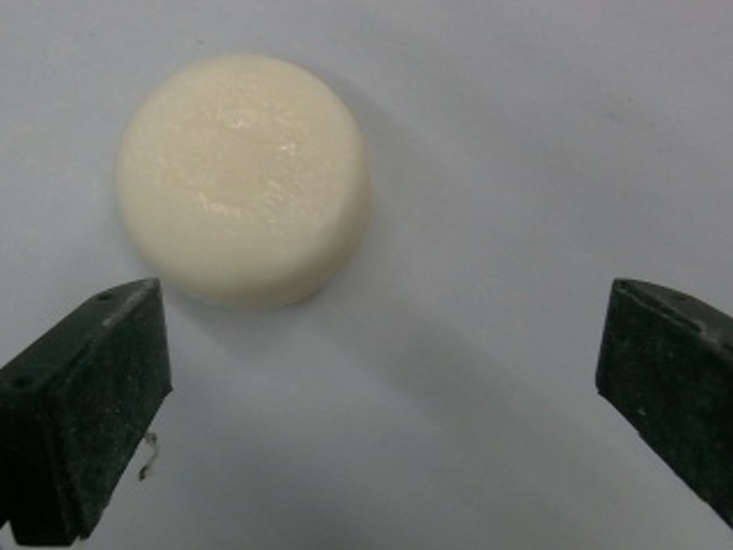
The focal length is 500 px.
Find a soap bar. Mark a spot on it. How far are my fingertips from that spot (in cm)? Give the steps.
Where the fingertips would meet: at (382, 303), depth ≈ 11.2 cm
Soap bar: at (241, 177), depth ≈ 11.8 cm
Ahead = object depth − fingertip depth = 11.8 − 11.2 = 0.6 cm
Right of the fingertips ≈ -3.3 cm
Down from the fingertips ≈ -3.0 cm
Distance = √(ahead² + right² + down²) = √(0.6² + (-3.3)² + (-3.0)²) = 4.5 cm
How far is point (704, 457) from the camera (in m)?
0.07
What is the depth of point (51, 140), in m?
0.16
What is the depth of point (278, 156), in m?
0.12
